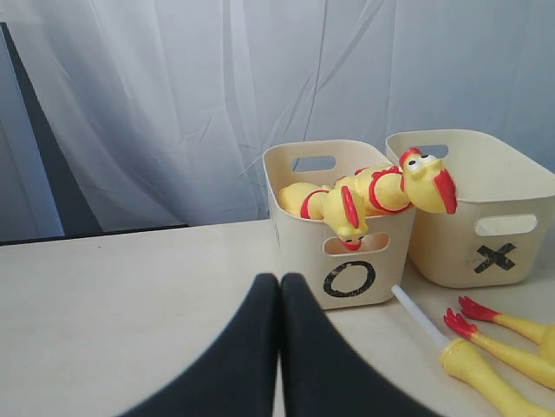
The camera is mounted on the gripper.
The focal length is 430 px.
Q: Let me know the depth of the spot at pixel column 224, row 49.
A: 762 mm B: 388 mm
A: A
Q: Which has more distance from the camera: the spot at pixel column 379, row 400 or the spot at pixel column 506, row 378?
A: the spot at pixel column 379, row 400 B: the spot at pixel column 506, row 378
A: B
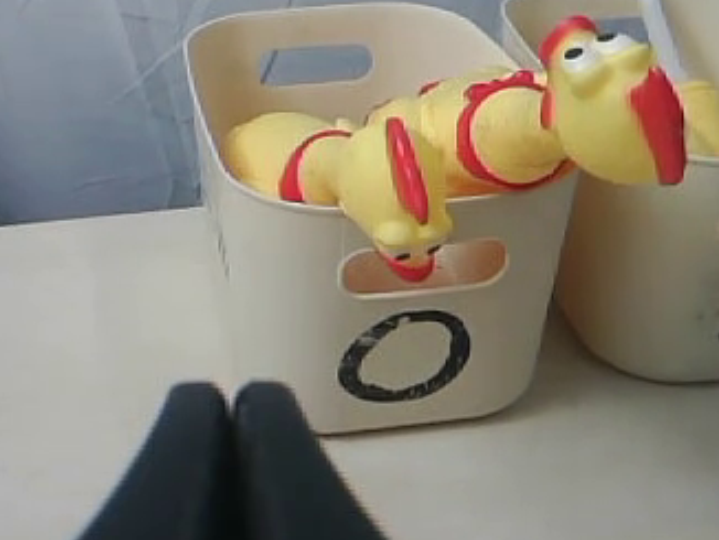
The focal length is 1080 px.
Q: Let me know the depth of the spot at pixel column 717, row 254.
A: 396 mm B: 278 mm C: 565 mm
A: C
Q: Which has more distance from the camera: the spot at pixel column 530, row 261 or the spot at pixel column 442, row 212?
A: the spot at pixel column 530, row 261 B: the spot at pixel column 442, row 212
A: A
